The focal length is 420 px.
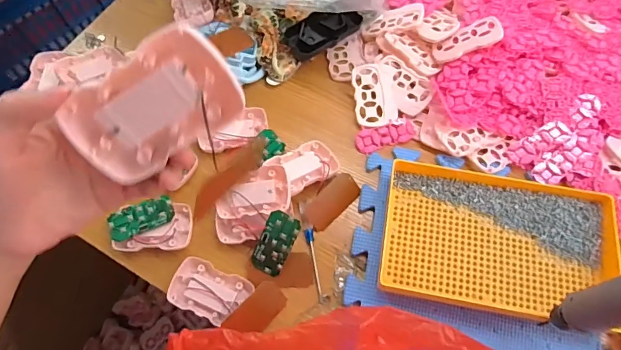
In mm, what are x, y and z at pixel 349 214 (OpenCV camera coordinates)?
(47, 48, 506)

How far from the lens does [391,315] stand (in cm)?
34.7

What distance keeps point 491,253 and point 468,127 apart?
0.161 meters

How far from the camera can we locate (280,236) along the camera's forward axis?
0.460m

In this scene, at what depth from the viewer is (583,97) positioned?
531 mm

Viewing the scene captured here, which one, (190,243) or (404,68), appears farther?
(404,68)

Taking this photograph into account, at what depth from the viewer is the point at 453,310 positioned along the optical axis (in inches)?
17.75

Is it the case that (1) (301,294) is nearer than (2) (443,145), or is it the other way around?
(1) (301,294)

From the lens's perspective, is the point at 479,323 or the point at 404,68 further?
the point at 404,68

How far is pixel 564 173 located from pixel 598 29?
9.13 inches

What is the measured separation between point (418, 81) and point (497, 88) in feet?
0.323

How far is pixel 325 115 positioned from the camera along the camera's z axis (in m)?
0.571

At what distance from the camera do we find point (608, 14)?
58.9cm

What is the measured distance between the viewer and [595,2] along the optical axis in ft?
1.967

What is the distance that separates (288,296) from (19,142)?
32.1 cm

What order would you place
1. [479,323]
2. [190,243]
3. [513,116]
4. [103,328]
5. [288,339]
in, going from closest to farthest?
[288,339] < [479,323] < [190,243] < [513,116] < [103,328]

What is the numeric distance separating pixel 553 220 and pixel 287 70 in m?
0.374

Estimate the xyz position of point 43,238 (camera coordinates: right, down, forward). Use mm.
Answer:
(-162, 38, 253)

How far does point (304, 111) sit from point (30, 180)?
1.264 ft

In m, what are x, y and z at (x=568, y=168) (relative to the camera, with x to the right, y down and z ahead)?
(0.315, -0.008, 0.511)

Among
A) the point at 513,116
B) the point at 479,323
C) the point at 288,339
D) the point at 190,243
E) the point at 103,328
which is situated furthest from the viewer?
the point at 103,328

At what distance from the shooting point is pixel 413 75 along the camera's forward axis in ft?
1.845

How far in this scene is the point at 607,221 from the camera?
1.514ft
